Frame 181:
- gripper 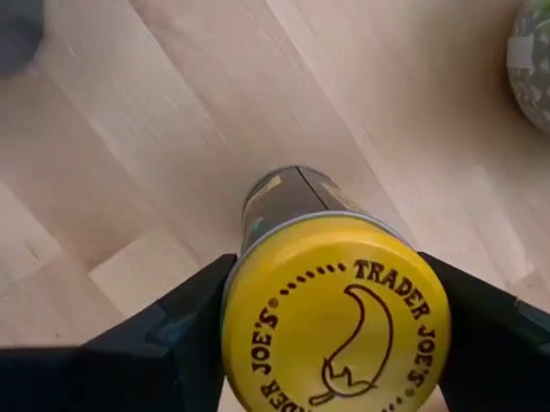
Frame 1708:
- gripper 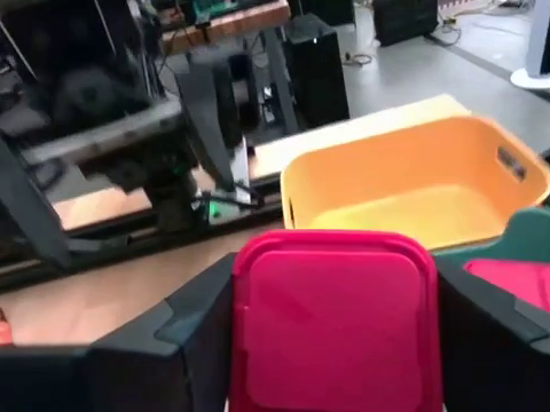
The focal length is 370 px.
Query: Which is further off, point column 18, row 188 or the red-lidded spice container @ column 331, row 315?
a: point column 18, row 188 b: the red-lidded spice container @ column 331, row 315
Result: a
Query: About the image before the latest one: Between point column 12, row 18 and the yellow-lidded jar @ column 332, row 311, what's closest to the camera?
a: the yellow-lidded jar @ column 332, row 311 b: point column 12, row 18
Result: a
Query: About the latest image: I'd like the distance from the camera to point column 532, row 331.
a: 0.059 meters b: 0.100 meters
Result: a
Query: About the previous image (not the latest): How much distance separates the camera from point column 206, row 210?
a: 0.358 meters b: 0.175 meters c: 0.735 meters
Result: b
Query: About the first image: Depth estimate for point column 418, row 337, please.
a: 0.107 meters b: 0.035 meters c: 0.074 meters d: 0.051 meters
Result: c
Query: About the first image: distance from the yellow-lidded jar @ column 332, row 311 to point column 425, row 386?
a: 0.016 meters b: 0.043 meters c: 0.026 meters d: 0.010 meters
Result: c
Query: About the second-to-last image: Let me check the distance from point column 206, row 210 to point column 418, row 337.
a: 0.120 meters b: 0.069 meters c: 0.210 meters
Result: a
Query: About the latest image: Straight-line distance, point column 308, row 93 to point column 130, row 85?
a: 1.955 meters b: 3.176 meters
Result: a
